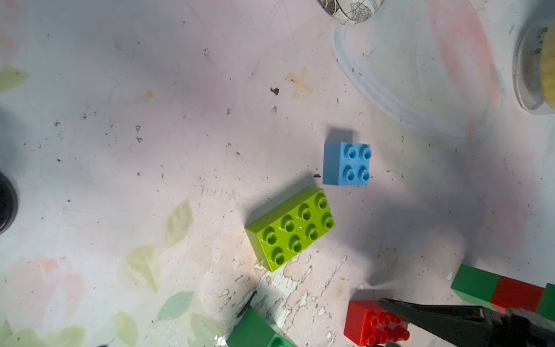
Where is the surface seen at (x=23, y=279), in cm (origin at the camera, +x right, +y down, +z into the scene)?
(-14.1, 5.5, 13.3)

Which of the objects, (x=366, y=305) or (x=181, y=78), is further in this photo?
(x=366, y=305)

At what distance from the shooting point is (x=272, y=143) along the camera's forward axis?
0.694 ft

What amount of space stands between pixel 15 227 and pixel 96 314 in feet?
0.215

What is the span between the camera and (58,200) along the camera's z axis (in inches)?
5.56

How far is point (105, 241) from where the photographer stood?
0.154 m

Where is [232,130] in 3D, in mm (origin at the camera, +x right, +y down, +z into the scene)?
(-33, -28, 194)

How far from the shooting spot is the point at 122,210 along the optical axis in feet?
0.520

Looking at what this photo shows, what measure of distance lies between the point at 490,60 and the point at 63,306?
466 mm

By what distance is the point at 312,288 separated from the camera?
23.8cm

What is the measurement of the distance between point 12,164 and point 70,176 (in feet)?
0.088

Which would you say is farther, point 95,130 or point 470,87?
point 470,87

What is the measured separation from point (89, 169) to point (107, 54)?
0.064 meters

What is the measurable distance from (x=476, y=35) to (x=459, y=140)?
10.8cm

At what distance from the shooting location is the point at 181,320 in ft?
0.589

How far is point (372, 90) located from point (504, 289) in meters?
0.245

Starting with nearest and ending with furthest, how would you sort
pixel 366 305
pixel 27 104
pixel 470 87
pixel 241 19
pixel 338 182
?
pixel 27 104 → pixel 241 19 → pixel 338 182 → pixel 366 305 → pixel 470 87

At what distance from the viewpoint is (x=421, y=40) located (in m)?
0.293

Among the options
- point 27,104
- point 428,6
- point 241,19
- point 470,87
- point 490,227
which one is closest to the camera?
point 27,104

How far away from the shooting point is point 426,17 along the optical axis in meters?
0.294

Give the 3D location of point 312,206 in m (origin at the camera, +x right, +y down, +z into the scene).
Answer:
(0.025, 0.025, 0.210)

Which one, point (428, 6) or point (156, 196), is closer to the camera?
point (156, 196)

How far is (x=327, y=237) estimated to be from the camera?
0.800 ft
